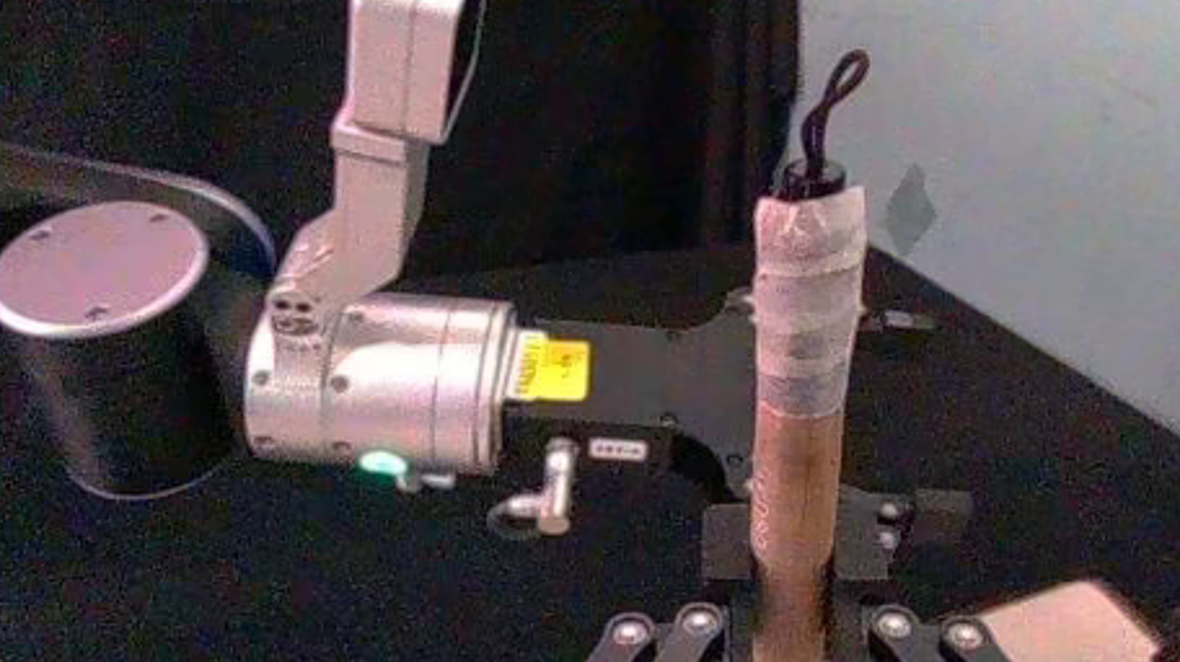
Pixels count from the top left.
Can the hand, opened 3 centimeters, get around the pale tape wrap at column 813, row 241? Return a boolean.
True
